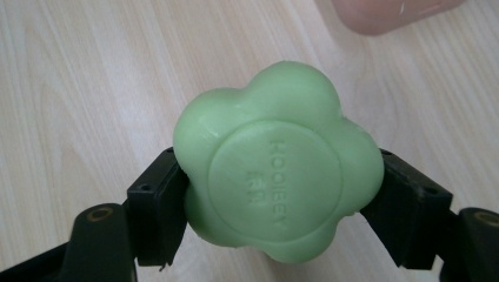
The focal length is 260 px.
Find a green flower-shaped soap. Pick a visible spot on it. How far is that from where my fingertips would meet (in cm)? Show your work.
Where the fingertips would meet: at (269, 155), depth ≈ 11.2 cm
Green flower-shaped soap: at (281, 162), depth ≈ 6.7 cm
Forward = object depth - fingertip depth = 6.7 - 11.2 = -4.5 cm
Right of the fingertips ≈ 0.0 cm
Down from the fingertips ≈ -0.1 cm
Distance = sqrt(forward^2 + right^2 + down^2) = sqrt((-4.5)^2 + 0.0^2 + (-0.1)^2) = 4.5 cm
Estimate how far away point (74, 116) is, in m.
0.15
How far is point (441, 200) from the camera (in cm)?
6.4
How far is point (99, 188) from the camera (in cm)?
14.9
